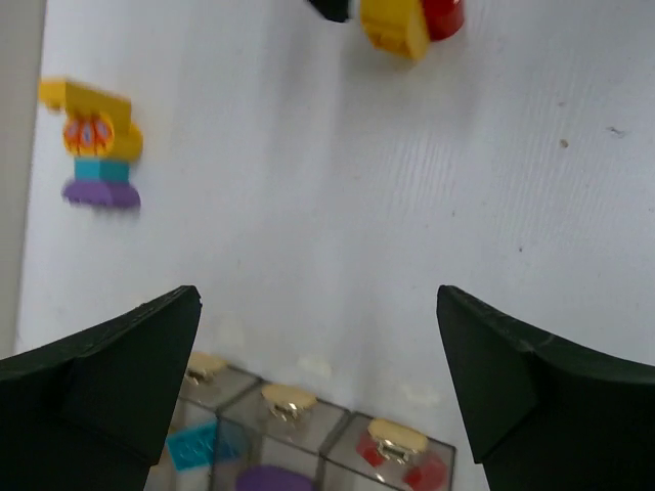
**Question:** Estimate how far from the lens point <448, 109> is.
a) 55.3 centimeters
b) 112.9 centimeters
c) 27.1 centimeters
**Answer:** c

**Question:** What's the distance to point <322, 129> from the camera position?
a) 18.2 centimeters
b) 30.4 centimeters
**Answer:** b

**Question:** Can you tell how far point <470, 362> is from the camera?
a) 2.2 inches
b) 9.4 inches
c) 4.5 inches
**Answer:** c

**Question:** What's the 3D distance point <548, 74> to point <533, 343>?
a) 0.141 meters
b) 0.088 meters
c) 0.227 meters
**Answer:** c

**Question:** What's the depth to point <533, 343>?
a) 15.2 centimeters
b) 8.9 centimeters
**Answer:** b

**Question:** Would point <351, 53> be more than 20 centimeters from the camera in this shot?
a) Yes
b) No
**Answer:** a

